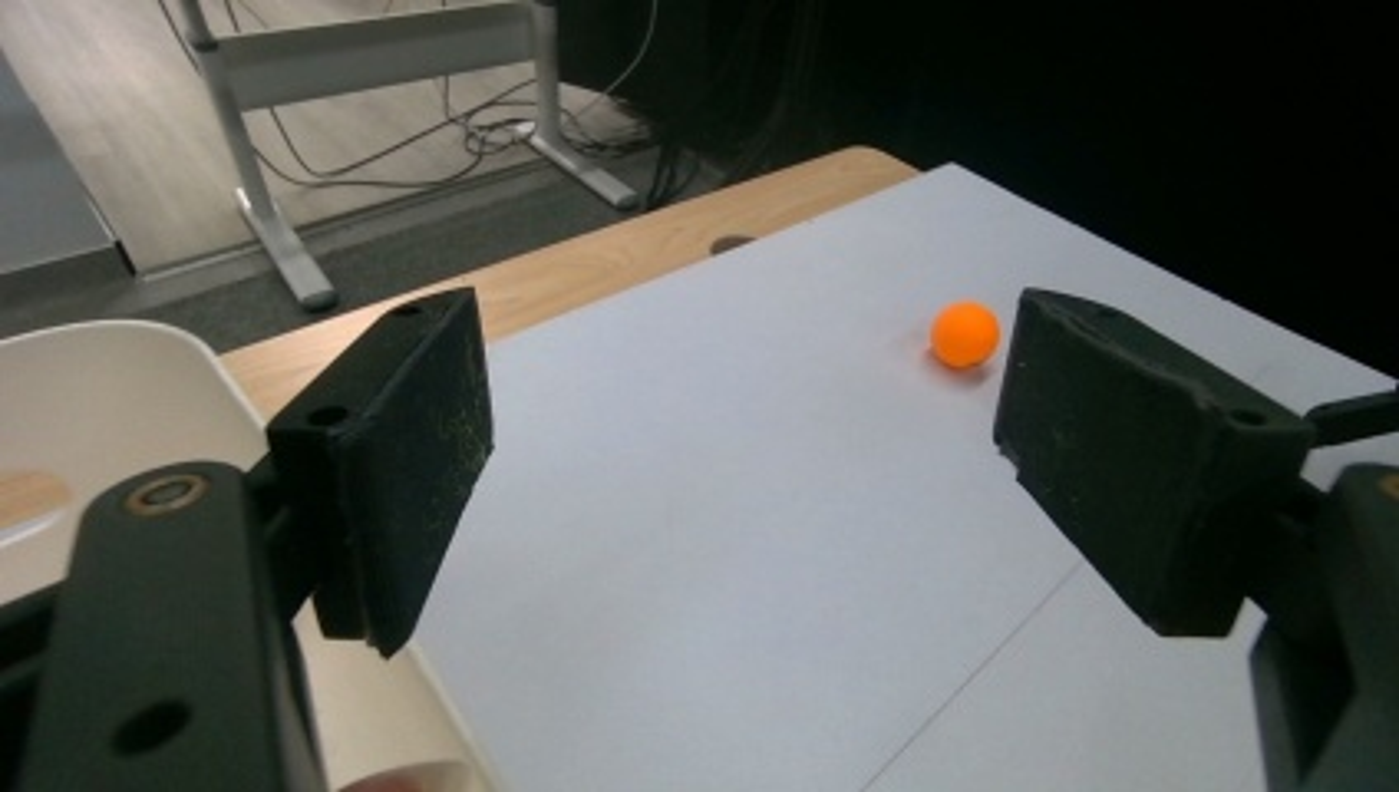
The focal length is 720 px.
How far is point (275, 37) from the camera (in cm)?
147.7
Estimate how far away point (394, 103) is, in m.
2.302
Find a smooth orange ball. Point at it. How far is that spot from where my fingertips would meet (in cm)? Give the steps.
Where the fingertips would meet: pixel (730, 364), depth ≈ 10.8 cm
Smooth orange ball: pixel (965, 338), depth ≈ 42.5 cm
Forward = object depth - fingertip depth = 42.5 - 10.8 = 31.7 cm
Right of the fingertips ≈ 15.4 cm
Down from the fingertips ≈ -3.0 cm
Total distance = √(forward² + right² + down²) = √(31.7² + 15.4² + (-3.0)²) = 35.4 cm
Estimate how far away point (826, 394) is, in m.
0.418
